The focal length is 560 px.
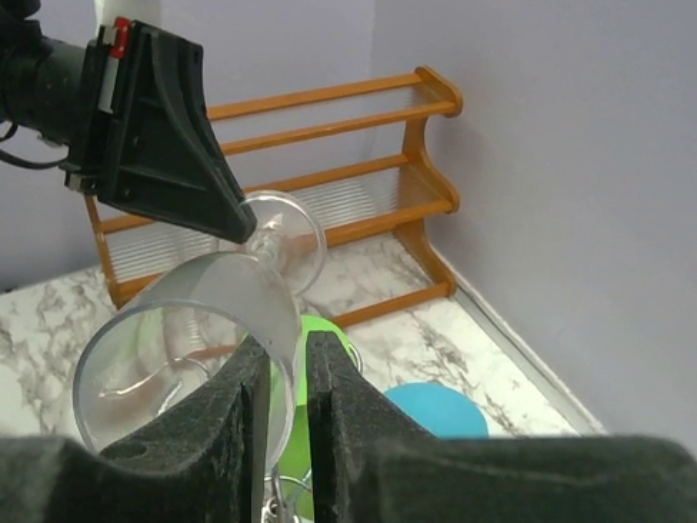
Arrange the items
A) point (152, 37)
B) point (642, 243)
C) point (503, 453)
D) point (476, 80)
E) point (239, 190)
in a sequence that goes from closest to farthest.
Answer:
point (503, 453) → point (152, 37) → point (239, 190) → point (642, 243) → point (476, 80)

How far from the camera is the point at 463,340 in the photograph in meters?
0.842

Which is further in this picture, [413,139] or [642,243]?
[413,139]

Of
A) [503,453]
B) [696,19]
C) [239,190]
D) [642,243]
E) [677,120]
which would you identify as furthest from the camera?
[642,243]

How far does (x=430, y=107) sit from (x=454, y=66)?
0.106 metres

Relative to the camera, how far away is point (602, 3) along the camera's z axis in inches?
23.19

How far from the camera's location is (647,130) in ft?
1.924

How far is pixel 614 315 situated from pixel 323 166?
47.7 cm

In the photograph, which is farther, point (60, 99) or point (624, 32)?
point (624, 32)

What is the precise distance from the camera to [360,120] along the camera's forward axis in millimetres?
703

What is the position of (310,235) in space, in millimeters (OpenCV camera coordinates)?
(-23, -16, 333)

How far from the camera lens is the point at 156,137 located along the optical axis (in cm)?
30.5

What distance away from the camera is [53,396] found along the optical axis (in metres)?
0.715

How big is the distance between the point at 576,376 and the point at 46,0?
84.4cm

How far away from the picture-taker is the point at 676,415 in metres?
0.656

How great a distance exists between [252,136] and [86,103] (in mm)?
440

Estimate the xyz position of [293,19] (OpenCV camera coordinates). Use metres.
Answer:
(-0.085, -0.373, 0.865)

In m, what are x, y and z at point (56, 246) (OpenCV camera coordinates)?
(-0.476, -0.025, 0.888)

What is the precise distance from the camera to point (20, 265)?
87.6 centimetres

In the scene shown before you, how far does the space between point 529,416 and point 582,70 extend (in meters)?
0.432

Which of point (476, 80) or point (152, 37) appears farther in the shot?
point (476, 80)

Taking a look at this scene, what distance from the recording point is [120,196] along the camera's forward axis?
0.313 m

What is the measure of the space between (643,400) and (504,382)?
0.562ft
